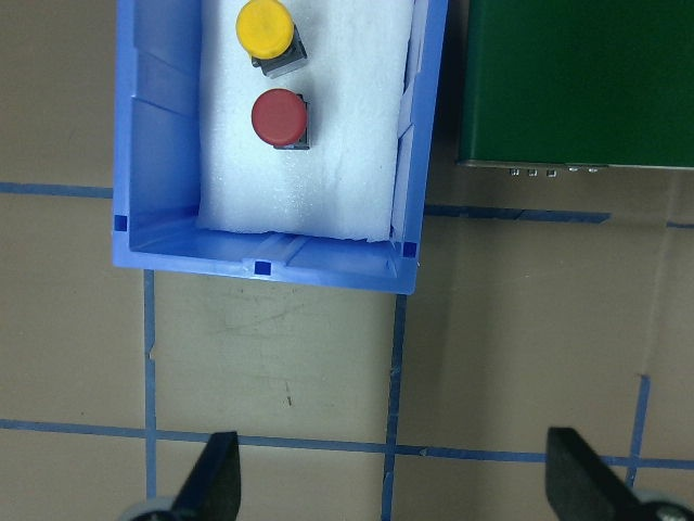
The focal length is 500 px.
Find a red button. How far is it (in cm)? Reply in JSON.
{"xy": [278, 116], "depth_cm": 34.2}
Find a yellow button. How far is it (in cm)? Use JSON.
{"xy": [264, 22], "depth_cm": 33.3}
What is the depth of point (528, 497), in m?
0.504
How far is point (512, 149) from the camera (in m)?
0.378
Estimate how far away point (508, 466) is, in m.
0.499
